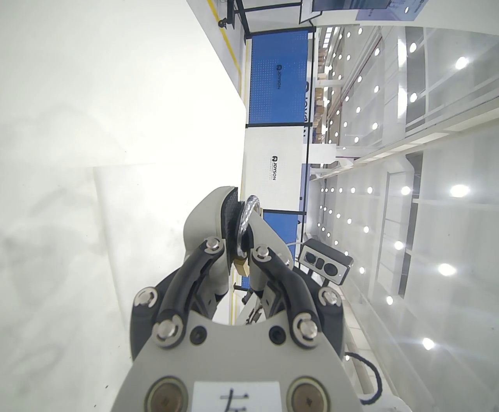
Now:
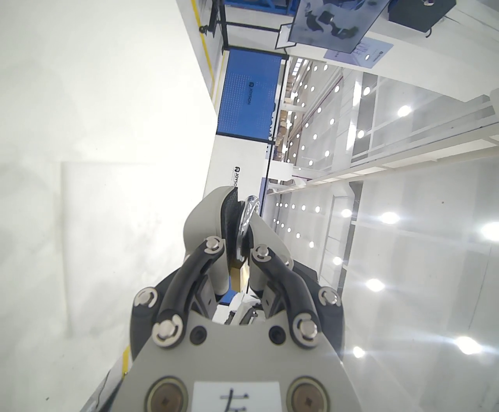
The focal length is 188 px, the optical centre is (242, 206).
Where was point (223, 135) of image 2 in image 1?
[256, 126]
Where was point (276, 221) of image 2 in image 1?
[322, 207]
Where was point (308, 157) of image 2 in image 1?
[352, 134]
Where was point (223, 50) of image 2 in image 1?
[245, 40]
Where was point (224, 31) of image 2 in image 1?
[243, 19]
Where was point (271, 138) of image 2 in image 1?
[307, 120]
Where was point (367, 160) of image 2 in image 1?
[425, 127]
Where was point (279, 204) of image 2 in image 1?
[324, 190]
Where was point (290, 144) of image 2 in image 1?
[330, 123]
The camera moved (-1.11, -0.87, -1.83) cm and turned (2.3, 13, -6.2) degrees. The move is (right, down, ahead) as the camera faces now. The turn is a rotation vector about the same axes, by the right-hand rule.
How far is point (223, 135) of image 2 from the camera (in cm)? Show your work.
Same point in image 1: (256, 126)
Lens distortion: small
With the camera's turn undone = (256, 126) rotated by (-2.3, -13, 6.2) degrees = (221, 134)
Shift in x = 221 − 223 = -2 px, too small to triangulate
Depth by eye ≈ 321.4 cm
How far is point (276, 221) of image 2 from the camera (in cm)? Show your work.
Same point in image 1: (322, 207)
Lens distortion: small
With the camera's turn undone = (322, 207) rotated by (-2.3, -13, 6.2) degrees = (275, 220)
Shift in x = 275 − 276 = -1 px, too small to triangulate
Depth by eye ≈ 854.0 cm
